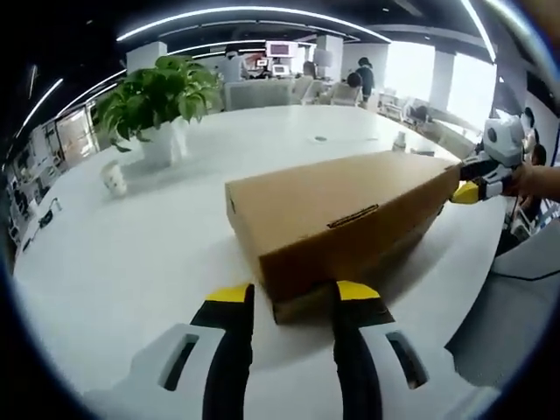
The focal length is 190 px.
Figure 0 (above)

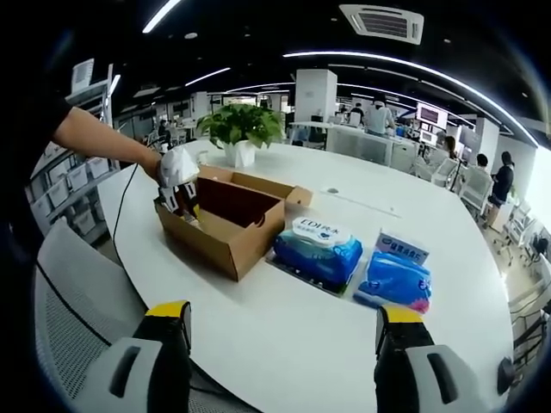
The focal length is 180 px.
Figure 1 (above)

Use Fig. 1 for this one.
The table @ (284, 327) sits twenty-three centimetres from the camera.
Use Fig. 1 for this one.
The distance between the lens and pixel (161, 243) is thirty-seven centimetres.
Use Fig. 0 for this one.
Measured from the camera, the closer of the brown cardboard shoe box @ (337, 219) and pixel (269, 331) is the brown cardboard shoe box @ (337, 219).
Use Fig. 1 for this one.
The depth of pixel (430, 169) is one hundred seventy-seven centimetres.
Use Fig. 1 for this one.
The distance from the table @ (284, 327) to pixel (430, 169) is two hundred sixty-two centimetres.
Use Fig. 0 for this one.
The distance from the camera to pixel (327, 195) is thirteen centimetres.
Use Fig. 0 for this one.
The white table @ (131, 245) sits twenty-three centimetres from the camera.
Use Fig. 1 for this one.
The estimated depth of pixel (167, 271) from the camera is thirty centimetres.
